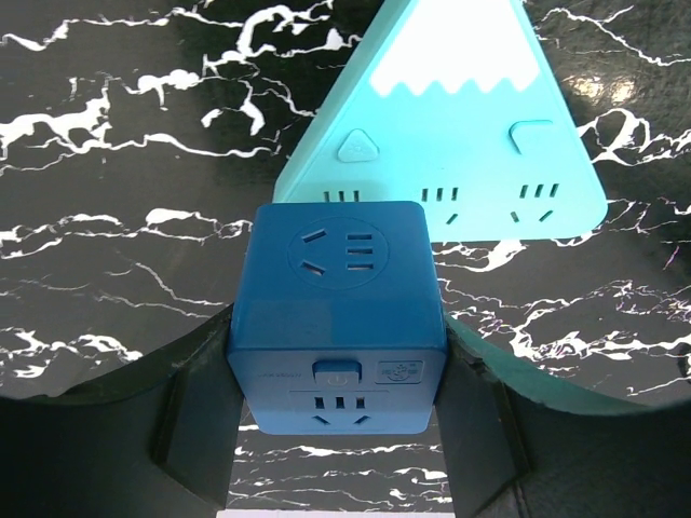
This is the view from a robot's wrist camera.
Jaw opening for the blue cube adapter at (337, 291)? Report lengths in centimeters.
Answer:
approx. 5.8 centimeters
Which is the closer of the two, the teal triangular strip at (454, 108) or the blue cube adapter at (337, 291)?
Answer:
the blue cube adapter
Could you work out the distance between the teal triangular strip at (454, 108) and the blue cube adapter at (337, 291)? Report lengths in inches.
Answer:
approx. 3.2 inches
